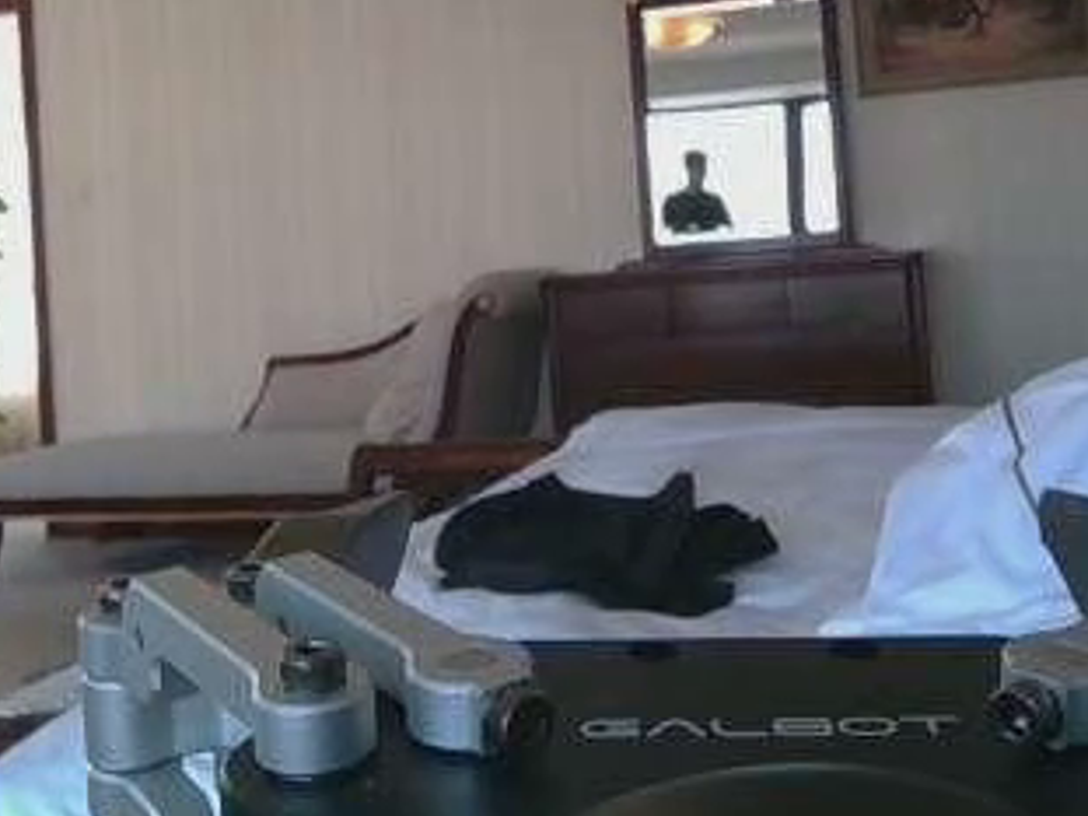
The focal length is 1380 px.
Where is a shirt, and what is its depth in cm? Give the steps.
Location: (603, 541)
Edge pixels: (435, 544), (778, 544)
Size in pixels = 778 − 435 = 343 px
True size ≈ 34.9 cm
Distance from the camera = focal length × true size / size in pixels = 1380 × 34.9 / 343 = 140.4 cm
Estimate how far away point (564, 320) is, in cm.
420.2
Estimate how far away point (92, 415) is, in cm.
506.8
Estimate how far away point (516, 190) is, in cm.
472.5
